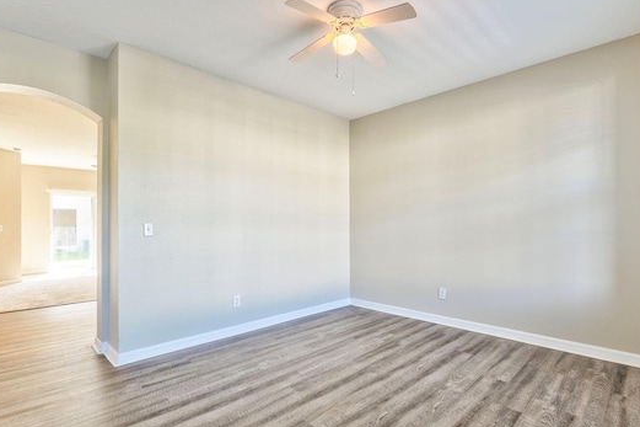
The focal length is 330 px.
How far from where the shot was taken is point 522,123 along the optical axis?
10.9ft

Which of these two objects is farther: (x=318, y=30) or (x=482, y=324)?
(x=482, y=324)

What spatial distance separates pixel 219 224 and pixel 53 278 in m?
6.54

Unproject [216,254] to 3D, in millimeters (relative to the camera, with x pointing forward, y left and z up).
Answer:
(3529, 1071, -436)

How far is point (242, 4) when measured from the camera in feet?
8.11

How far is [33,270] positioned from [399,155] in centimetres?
939

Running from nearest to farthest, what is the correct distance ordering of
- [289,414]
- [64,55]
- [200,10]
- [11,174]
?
[289,414] < [200,10] < [64,55] < [11,174]

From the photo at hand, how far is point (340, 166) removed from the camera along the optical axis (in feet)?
16.2

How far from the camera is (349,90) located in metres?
3.94

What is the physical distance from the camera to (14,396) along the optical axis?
7.73 feet

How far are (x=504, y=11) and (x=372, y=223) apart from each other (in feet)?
9.28

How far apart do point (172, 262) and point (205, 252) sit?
34 cm

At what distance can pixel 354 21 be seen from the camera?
92.8 inches

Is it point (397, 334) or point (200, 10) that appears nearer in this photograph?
point (200, 10)

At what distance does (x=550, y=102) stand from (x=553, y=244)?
4.45ft

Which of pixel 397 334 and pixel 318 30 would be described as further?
pixel 397 334

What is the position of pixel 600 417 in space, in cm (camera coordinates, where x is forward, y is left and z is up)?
(189, -173, -126)

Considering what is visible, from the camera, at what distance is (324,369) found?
8.80 ft

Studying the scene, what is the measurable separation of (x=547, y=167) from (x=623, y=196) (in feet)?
2.10

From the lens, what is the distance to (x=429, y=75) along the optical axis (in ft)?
11.5

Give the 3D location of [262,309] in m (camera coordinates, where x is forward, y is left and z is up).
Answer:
(3.87, 0.66, -1.13)

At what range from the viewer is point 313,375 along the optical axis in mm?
2574

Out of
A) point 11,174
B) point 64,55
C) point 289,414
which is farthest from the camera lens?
point 11,174
